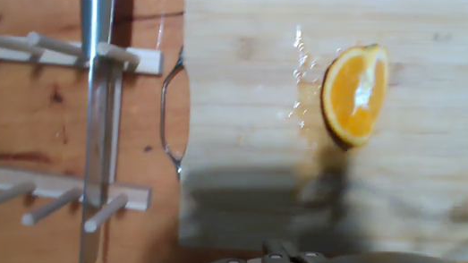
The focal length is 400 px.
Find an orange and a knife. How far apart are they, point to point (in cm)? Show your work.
Orange: pixel (353, 89), depth ≈ 31.9 cm
Knife: pixel (95, 189), depth ≈ 32.5 cm
Offset in the image plane ≈ 22.0 cm
Depth offset = 32.5 - 31.9 = 0.6 cm
Total distance = sqrt(offset in the image plane^2 + depth offset^2) = sqrt(22.0^2 + 0.6^2) = 22.0 cm
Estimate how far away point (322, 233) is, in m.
0.37
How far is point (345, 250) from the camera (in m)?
0.37
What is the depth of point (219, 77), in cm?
35.4
